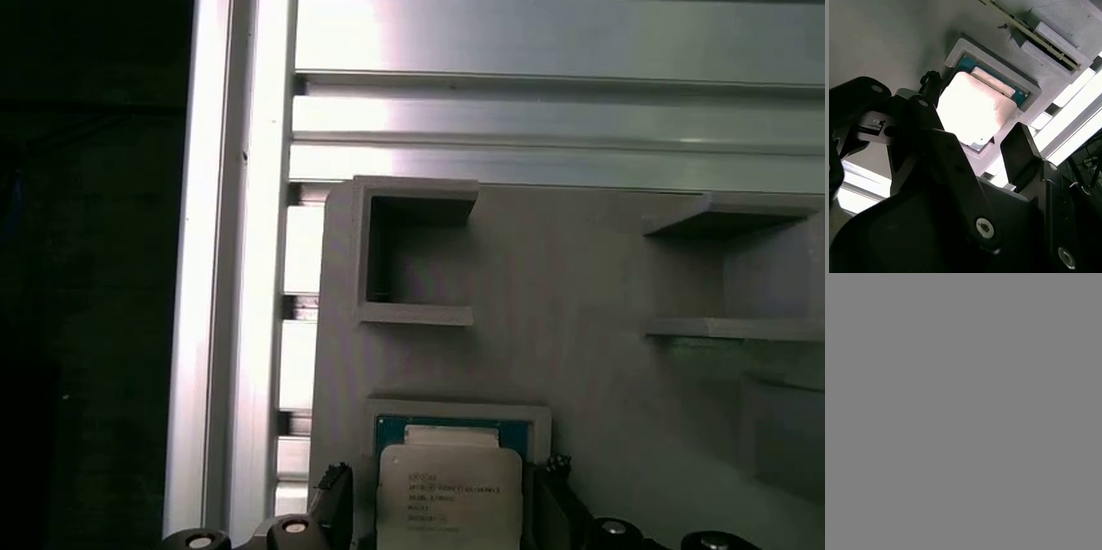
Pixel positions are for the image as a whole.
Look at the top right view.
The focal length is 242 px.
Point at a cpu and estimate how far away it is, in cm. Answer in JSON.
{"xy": [975, 109], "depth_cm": 14.6}
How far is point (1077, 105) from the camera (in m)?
0.17
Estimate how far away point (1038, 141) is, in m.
0.19
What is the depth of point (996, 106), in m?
0.14
